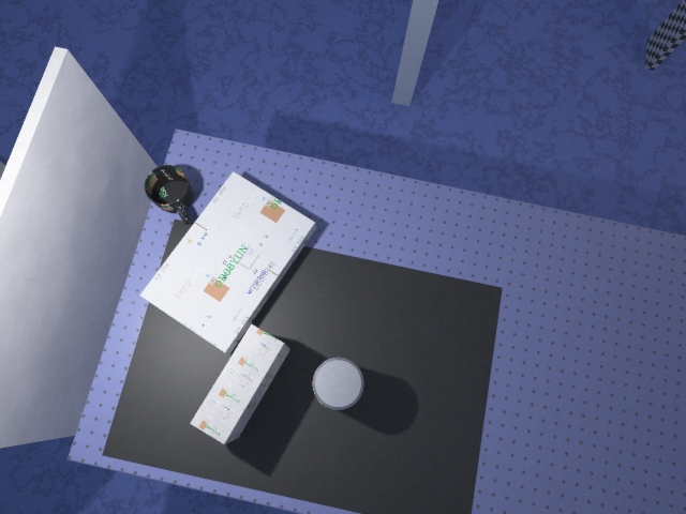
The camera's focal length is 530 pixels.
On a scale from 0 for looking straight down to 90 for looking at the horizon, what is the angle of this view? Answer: approx. 14°
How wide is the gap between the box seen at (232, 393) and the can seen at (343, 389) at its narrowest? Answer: approx. 59 mm
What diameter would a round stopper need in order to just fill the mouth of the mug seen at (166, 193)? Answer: approx. 69 mm
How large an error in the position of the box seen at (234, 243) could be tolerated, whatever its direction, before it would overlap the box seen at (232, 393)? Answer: approx. 23 mm
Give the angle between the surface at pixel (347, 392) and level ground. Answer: approx. 0°
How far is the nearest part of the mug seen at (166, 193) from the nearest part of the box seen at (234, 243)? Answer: approx. 9 mm
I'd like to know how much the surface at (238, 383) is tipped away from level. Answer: approx. 0°
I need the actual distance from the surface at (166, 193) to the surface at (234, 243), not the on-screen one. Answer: approx. 169 mm
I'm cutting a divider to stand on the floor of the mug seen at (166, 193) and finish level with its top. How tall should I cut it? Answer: approx. 54 mm
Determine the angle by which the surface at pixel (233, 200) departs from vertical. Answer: approx. 90°
